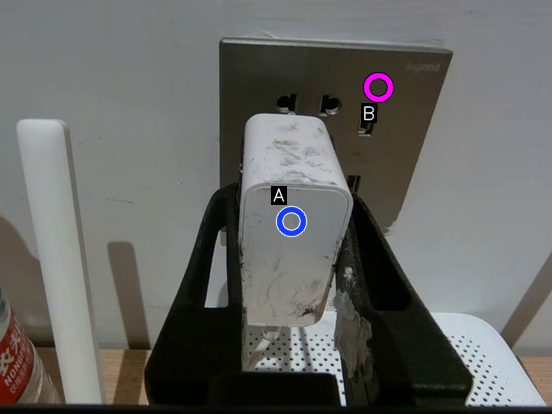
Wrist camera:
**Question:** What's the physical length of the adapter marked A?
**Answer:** 7.1 cm

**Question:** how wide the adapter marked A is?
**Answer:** 2.9 cm

